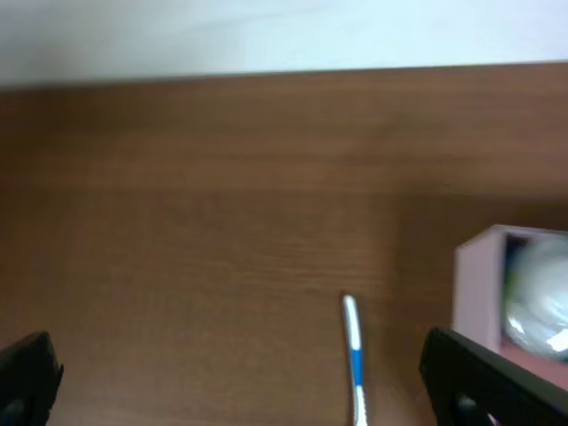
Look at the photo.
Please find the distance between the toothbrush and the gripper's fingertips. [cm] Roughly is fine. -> That's about 29 centimetres.
